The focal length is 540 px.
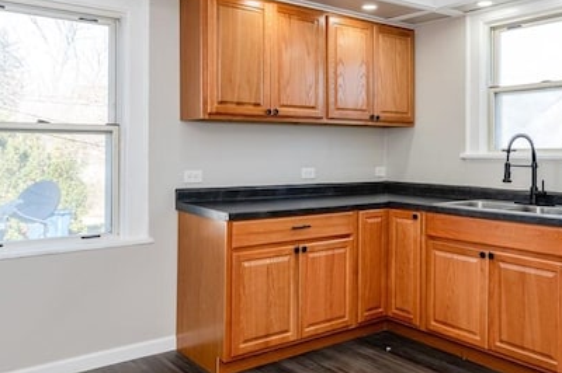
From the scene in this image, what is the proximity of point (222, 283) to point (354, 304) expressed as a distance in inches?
38.8

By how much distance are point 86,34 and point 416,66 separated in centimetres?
243

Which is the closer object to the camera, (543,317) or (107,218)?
(543,317)

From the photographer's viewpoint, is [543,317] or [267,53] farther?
[267,53]

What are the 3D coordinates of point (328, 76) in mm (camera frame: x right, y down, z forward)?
(328, -767, 3712)

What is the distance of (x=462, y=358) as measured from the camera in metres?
3.28

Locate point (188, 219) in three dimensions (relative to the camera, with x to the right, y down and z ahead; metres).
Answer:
(-0.56, 0.20, 3.39)

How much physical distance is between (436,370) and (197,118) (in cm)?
204

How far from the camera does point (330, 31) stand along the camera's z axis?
371 centimetres

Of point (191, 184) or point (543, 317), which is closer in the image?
point (543, 317)

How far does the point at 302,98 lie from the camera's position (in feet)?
11.8

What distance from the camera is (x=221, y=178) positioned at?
367 centimetres

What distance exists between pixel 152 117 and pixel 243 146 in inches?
26.5

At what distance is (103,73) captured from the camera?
330 centimetres

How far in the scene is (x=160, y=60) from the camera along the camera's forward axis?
340cm

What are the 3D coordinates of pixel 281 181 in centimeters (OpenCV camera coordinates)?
(1, -4, 395)

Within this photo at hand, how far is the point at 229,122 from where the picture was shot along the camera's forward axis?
364cm

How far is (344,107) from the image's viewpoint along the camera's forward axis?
3.81 metres

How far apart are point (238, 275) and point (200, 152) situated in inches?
37.0

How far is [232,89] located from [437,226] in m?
1.53

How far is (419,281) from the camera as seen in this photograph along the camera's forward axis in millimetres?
3485
